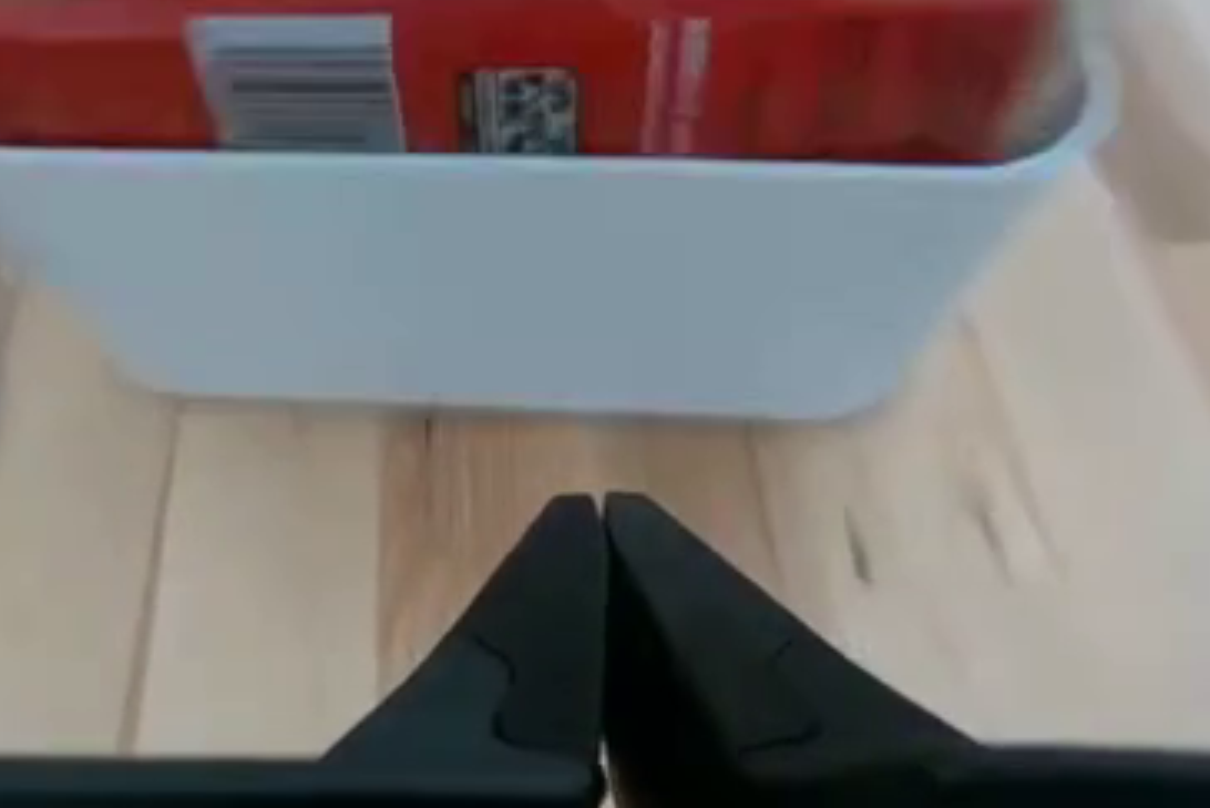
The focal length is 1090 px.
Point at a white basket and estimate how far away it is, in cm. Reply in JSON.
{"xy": [447, 280], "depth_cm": 18.9}
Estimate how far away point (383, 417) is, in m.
0.233
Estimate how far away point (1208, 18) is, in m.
0.293
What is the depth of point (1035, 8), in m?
0.140
